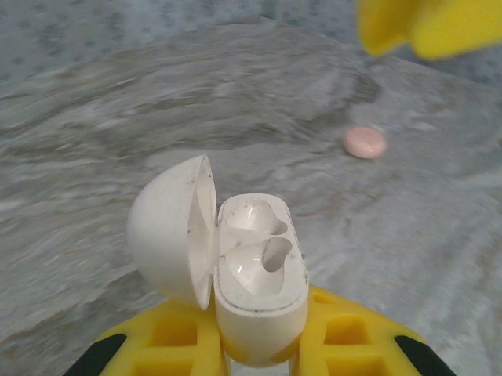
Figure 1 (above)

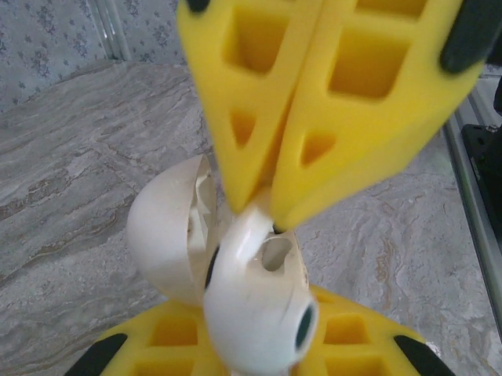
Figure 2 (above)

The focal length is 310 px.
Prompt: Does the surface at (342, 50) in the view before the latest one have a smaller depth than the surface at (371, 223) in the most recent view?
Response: nope

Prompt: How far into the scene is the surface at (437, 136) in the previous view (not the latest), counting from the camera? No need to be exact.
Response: around 16 inches

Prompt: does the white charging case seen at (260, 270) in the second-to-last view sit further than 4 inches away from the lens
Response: nope

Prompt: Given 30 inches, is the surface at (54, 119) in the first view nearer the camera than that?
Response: yep

